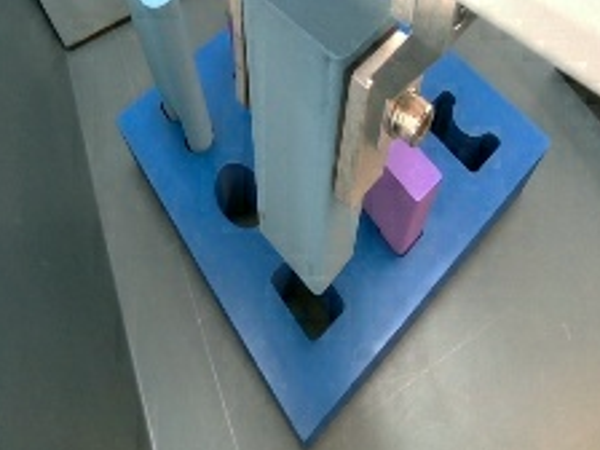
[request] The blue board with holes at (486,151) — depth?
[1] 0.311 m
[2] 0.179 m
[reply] 1
